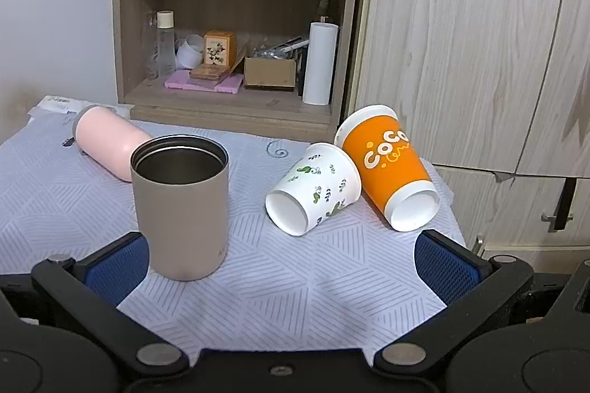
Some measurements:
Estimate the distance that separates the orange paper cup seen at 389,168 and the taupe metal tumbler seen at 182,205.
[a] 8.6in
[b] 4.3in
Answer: [a]
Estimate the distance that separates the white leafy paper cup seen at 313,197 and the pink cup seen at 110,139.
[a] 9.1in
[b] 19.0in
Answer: [a]
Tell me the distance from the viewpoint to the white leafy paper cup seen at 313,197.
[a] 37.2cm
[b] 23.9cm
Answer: [a]
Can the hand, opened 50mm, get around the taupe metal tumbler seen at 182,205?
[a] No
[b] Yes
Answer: [a]
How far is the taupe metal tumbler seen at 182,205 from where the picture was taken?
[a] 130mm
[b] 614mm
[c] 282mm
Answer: [c]
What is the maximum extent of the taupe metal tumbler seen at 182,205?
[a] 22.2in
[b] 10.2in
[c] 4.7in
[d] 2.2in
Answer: [c]
